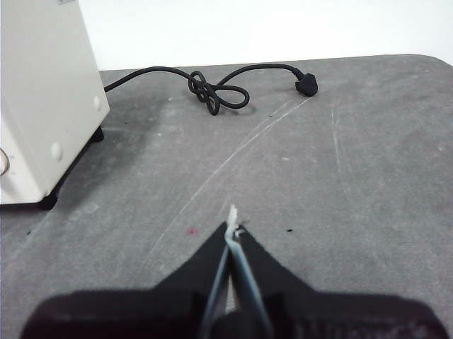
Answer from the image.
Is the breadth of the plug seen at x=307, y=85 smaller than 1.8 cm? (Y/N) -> N.
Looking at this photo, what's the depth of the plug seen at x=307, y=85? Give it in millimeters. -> About 516 mm.
